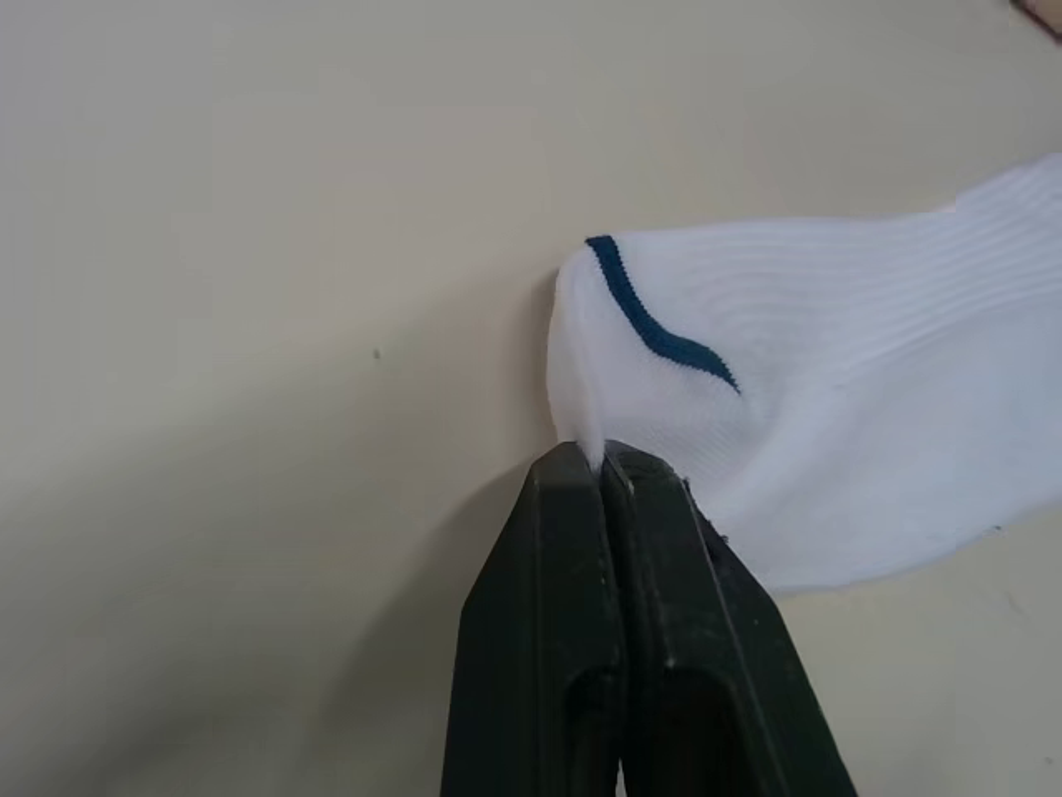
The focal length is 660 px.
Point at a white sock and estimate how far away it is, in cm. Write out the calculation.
Location: (847, 382)
Edges: (795, 220), (859, 578)
Size in pixels = sqrt((859 - 795)^2 + (578 - 220)^2) = 364 px
Physical size ≈ 7.4 cm
Distance from the camera = focal length * physical size / size in pixels = 660 * 7.4 / 364 = 13.4 cm
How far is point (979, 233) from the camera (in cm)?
16.9
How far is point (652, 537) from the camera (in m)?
0.069
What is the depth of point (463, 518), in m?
0.098
